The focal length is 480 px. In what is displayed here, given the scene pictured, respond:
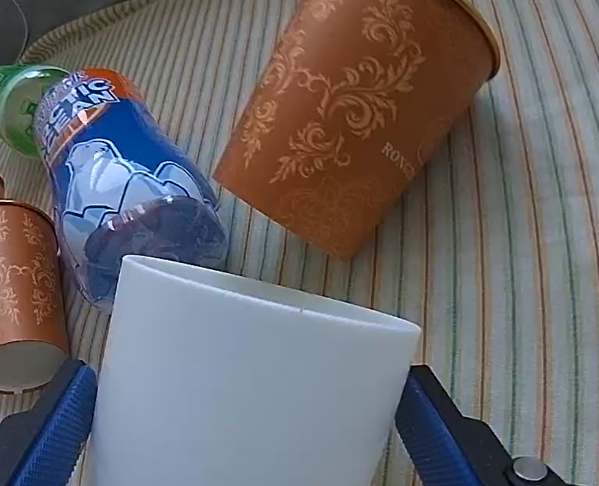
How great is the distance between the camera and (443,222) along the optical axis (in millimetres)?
149

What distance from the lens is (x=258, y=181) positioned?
0.406 feet

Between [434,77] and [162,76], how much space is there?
210 mm

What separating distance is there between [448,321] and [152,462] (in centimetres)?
9.1

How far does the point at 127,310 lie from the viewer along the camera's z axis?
90 mm

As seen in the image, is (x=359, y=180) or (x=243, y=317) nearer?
(x=243, y=317)

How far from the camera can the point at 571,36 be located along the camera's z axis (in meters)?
0.148

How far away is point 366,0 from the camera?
0.114 m

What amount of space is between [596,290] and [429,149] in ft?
0.205

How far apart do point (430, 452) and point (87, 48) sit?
398mm

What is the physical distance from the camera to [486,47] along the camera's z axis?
0.117 meters

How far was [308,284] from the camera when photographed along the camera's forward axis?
0.542 feet

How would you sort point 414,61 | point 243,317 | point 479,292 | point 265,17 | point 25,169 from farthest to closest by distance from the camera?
point 25,169 → point 265,17 → point 479,292 → point 414,61 → point 243,317

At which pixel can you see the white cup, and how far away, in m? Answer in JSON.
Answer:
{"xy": [238, 455], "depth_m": 0.079}

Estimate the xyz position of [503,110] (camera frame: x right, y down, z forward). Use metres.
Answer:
(0.072, -0.045, 0.153)

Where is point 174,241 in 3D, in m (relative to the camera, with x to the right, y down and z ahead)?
(-0.040, -0.001, 0.153)

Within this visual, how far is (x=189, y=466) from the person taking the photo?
8.0 cm

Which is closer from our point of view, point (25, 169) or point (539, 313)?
point (539, 313)
